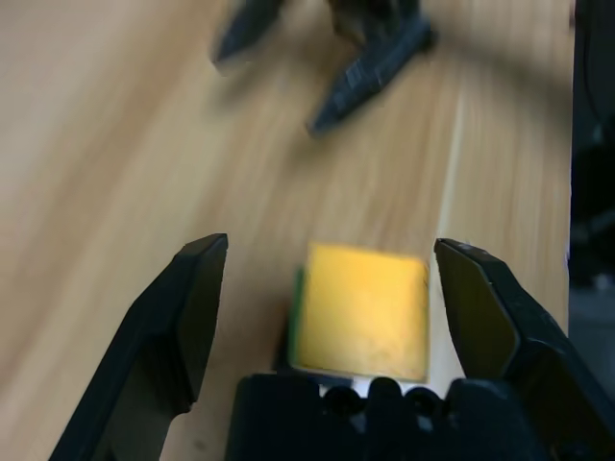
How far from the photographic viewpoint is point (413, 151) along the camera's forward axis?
0.287 meters

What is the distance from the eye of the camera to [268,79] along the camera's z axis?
0.307 metres

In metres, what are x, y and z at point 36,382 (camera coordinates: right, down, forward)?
(-0.154, 0.085, 0.213)

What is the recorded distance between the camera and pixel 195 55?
12.34 inches

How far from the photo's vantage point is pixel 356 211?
26.4cm

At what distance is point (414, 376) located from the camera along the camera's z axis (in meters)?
0.119

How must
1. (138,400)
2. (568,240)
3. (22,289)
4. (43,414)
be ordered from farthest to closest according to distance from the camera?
(568,240)
(22,289)
(43,414)
(138,400)

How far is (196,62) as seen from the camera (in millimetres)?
310

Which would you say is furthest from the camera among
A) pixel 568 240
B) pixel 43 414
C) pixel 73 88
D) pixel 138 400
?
pixel 73 88

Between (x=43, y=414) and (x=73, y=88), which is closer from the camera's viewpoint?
(x=43, y=414)

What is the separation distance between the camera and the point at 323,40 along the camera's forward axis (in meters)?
0.327

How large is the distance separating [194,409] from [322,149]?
19.2cm

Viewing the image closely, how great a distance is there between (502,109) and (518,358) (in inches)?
11.28

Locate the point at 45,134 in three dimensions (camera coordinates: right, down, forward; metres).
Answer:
(-0.194, -0.073, 0.278)

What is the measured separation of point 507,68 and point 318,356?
322 millimetres

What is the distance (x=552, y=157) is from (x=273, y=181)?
21.6 cm

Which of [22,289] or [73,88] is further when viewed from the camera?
[73,88]

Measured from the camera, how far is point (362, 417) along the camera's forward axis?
6.0 centimetres

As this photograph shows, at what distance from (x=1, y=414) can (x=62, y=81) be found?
0.240m

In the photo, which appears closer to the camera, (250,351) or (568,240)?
(250,351)

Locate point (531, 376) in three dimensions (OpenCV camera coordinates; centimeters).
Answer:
(4.7, 3.0, 7.9)

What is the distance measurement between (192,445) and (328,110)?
0.629 ft

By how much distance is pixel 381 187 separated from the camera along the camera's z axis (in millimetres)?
273
